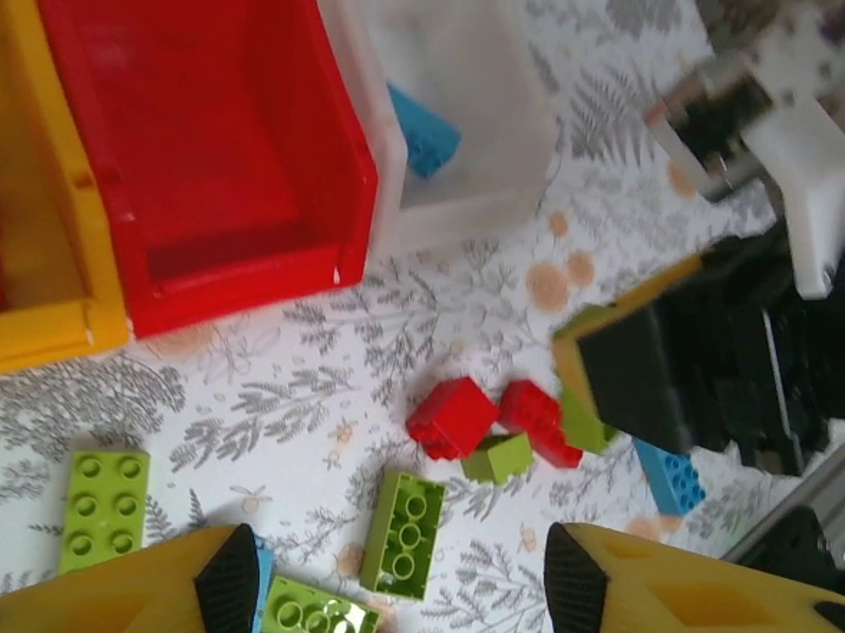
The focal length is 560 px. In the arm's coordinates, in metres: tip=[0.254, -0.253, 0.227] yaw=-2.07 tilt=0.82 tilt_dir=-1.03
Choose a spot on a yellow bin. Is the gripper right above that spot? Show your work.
Yellow bin: pixel (56, 316)
Going straight down, the gripper lands at: (196, 501)
Error right in the picture ~ -0.068 m
Error up in the picture ~ 0.076 m
Picture right, in the arm's axes = (cos(yaw), sin(yaw)) = (cos(-2.07), sin(-2.07)) = (-0.479, -0.878)
Picture up, in the arm's axes = (-sin(yaw), cos(yaw)) = (0.878, -0.479)
Move = error right * picture right + error up * picture up = -0.068 * (-0.479, -0.878) + 0.076 * (0.878, -0.479) = (0.099, 0.023) m
Target = tip + move = (0.254, -0.253) + (0.099, 0.023) = (0.353, -0.230) m
Distance to move = sqrt(0.099**2 + 0.023**2) = 0.102 m
Lined up (within 0.02 m)? 0.102 >= 0.02, so no
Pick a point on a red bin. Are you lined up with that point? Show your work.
Red bin: pixel (243, 266)
Going straight down, the gripper lands at: (196, 501)
Error right in the picture ~ 0.007 m
Error up in the picture ~ 0.109 m
Picture right, in the arm's axes = (cos(yaw), sin(yaw)) = (cos(-2.07), sin(-2.07)) = (-0.479, -0.878)
Picture up, in the arm's axes = (-sin(yaw), cos(yaw)) = (0.878, -0.479)
Move = error right * picture right + error up * picture up = 0.007 * (-0.479, -0.878) + 0.109 * (0.878, -0.479) = (0.092, -0.058) m
Target = tip + move = (0.254, -0.253) + (0.092, -0.058) = (0.346, -0.311) m
Distance to move = sqrt(0.092**2 + (-0.058)**2) = 0.109 m
Lined up (within 0.02 m)? 0.109 >= 0.02, so no
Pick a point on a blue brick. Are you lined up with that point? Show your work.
Blue brick: pixel (422, 129)
Going straight down, the gripper lands at: (196, 501)
Error right in the picture ~ 0.112 m
Error up in the picture ~ 0.218 m
Picture right, in the arm's axes = (cos(yaw), sin(yaw)) = (cos(-2.07), sin(-2.07)) = (-0.479, -0.878)
Picture up, in the arm's axes = (-sin(yaw), cos(yaw)) = (0.878, -0.479)
Move = error right * picture right + error up * picture up = 0.112 * (-0.479, -0.878) + 0.218 * (0.878, -0.479) = (0.138, -0.203) m
Target = tip + move = (0.254, -0.253) + (0.138, -0.203) = (0.392, -0.456) m
Distance to move = sqrt(0.138**2 + (-0.203)**2) = 0.245 m
Lined up (within 0.02 m)? 0.245 >= 0.02, so no
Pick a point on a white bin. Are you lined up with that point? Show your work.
White bin: pixel (501, 158)
Going straight down, the gripper lands at: (196, 501)
Error right in the picture ~ 0.173 m
Error up in the picture ~ 0.215 m
Picture right, in the arm's axes = (cos(yaw), sin(yaw)) = (cos(-2.07), sin(-2.07)) = (-0.479, -0.878)
Picture up, in the arm's axes = (-sin(yaw), cos(yaw)) = (0.878, -0.479)
Move = error right * picture right + error up * picture up = 0.173 * (-0.479, -0.878) + 0.215 * (0.878, -0.479) = (0.106, -0.255) m
Target = tip + move = (0.254, -0.253) + (0.106, -0.255) = (0.360, -0.508) m
Distance to move = sqrt(0.106**2 + (-0.255)**2) = 0.276 m
Lined up (within 0.02 m)? 0.276 >= 0.02, so no
